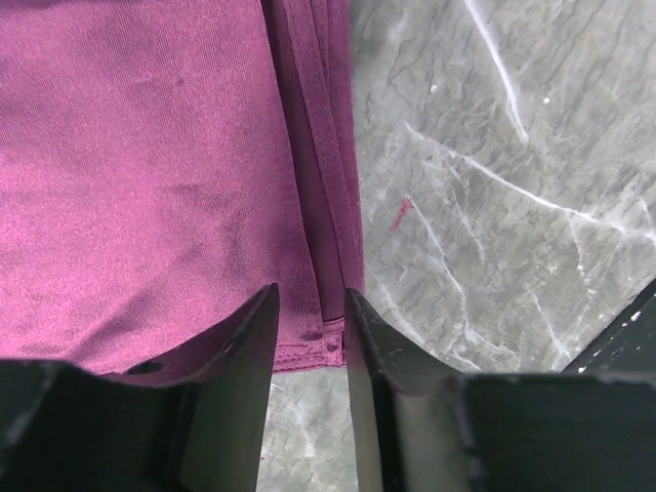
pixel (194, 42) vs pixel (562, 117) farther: pixel (562, 117)
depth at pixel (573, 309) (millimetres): 193
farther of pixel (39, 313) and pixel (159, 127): pixel (39, 313)
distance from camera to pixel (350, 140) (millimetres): 144
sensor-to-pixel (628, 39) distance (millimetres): 143
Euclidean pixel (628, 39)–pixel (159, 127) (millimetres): 169
